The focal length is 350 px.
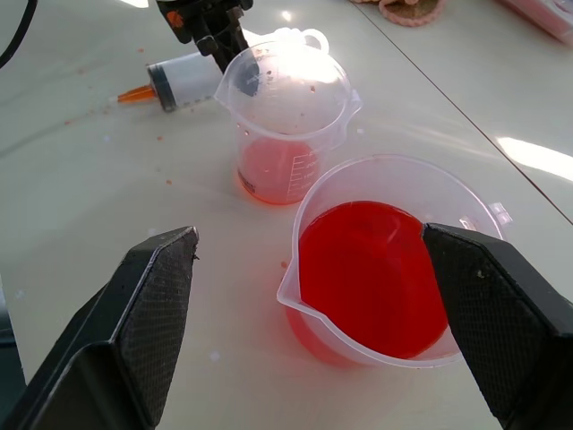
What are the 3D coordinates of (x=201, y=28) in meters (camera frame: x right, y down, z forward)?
(-0.052, -0.123, 0.228)

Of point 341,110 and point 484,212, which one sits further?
point 341,110

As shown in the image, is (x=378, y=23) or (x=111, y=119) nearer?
(x=111, y=119)

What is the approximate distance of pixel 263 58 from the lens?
0.218 m

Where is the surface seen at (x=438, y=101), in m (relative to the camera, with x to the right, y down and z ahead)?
(0.154, -0.112, 0.342)

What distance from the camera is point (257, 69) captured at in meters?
0.219

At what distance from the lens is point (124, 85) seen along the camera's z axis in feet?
1.030

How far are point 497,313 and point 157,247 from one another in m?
0.071

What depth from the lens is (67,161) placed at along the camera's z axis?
0.275 m

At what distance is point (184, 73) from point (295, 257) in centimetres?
20.8

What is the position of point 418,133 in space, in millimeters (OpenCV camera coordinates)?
(126, -76, 323)

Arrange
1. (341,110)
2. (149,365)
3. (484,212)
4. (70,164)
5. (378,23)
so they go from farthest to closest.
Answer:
(378,23), (70,164), (341,110), (484,212), (149,365)

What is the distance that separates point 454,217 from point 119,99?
277 mm

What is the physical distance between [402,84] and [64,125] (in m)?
0.312

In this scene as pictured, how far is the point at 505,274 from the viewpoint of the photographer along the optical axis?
67mm

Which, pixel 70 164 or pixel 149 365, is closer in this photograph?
pixel 149 365

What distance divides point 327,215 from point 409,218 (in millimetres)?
46

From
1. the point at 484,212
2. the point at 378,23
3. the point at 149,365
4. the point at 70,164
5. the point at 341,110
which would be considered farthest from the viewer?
the point at 378,23

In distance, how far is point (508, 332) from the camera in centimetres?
6.5

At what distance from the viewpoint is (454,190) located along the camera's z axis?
0.566 feet

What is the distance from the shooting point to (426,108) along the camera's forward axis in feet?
1.105

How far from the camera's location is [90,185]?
0.267 meters

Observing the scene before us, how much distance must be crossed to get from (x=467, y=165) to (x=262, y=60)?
0.207 m
